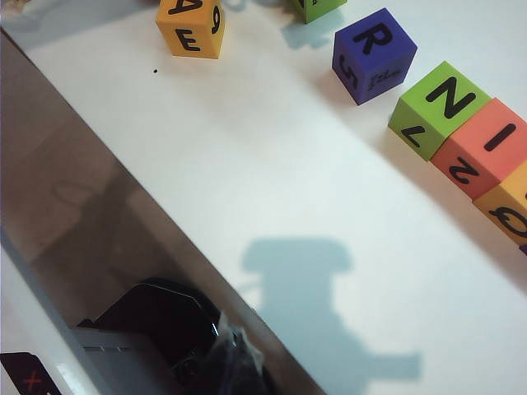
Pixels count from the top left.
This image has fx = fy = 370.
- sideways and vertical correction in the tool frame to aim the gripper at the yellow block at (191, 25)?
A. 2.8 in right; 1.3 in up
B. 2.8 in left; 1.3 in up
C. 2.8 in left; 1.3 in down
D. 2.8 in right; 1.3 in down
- B
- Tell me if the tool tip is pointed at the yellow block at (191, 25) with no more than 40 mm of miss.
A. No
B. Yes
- A
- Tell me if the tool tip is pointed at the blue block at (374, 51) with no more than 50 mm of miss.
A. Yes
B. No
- B
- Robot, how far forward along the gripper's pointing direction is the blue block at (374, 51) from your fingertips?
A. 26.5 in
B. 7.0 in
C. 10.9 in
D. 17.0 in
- C
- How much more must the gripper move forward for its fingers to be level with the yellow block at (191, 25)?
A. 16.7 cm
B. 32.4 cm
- B
